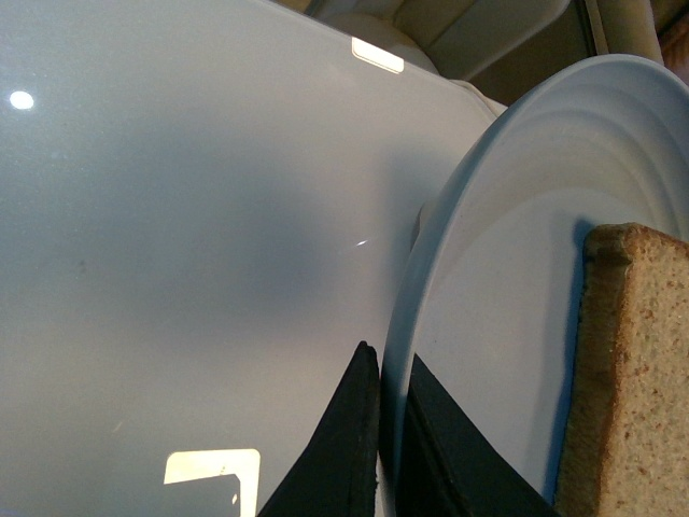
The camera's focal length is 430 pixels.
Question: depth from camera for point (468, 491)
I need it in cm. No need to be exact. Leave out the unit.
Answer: 6

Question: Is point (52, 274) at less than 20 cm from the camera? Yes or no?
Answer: no

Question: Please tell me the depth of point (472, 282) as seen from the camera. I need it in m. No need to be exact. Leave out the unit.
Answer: 0.12

